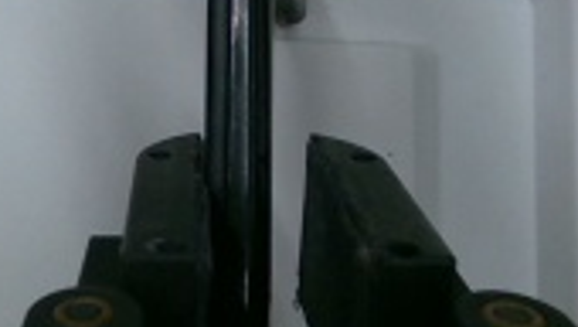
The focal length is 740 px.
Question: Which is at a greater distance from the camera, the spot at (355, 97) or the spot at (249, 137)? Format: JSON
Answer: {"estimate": "spot at (355, 97)"}

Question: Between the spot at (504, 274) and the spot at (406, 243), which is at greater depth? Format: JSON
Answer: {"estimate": "spot at (504, 274)"}

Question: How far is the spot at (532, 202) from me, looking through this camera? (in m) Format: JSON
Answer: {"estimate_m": 0.150}

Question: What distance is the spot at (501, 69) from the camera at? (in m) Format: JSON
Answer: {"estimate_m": 0.149}

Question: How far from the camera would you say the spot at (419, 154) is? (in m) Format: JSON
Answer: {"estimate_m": 0.144}

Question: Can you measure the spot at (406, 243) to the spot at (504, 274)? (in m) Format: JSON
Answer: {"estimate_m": 0.077}

